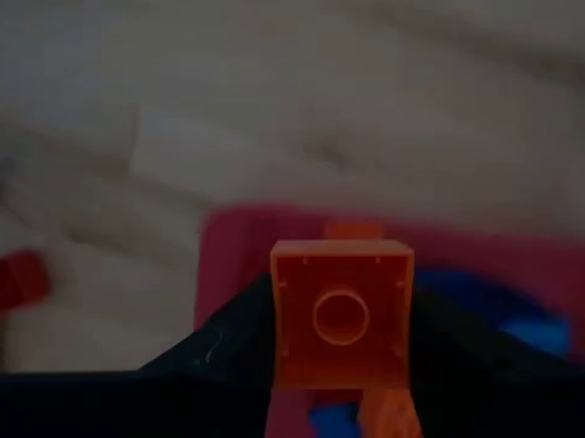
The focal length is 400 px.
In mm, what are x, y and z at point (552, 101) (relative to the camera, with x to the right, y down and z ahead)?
(151, -68, 225)

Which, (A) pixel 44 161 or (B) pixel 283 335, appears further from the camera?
(A) pixel 44 161

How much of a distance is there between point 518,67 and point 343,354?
0.21 meters

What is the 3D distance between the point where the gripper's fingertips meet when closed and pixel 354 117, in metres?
0.15

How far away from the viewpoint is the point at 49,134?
24.2 cm

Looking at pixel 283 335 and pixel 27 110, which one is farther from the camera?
pixel 27 110

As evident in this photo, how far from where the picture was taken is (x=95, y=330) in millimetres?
260

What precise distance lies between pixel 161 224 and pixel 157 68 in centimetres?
9.3

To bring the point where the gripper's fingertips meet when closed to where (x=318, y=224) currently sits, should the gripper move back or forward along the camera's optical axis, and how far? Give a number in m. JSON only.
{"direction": "forward", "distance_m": 0.133}

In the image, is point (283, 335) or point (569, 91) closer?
point (283, 335)

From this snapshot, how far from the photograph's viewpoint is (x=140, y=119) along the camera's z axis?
23.8 cm

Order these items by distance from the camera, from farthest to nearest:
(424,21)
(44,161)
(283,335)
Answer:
(44,161) → (424,21) → (283,335)

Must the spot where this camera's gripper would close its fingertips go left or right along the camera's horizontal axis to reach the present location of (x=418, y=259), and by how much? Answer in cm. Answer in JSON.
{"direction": "right", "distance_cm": 6.5}

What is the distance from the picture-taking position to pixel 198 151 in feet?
0.79

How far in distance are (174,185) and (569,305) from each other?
256 mm

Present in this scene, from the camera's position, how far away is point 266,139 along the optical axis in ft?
0.78

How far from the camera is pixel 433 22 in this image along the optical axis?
0.727 feet

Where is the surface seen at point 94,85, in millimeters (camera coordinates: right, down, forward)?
(-117, -79, 236)

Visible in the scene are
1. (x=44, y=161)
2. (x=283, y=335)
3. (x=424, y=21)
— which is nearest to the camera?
(x=283, y=335)

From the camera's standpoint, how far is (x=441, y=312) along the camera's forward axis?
0.08 metres

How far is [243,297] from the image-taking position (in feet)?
0.29

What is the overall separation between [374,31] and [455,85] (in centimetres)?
5.6

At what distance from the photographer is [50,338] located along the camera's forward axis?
26.3 centimetres

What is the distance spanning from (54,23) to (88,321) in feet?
0.60

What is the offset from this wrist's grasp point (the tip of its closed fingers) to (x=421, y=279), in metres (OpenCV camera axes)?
(0.061, 0.016, 0.117)

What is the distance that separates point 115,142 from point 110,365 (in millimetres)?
146

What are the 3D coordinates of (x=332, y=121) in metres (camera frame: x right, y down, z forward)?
(0.023, -0.057, 0.233)
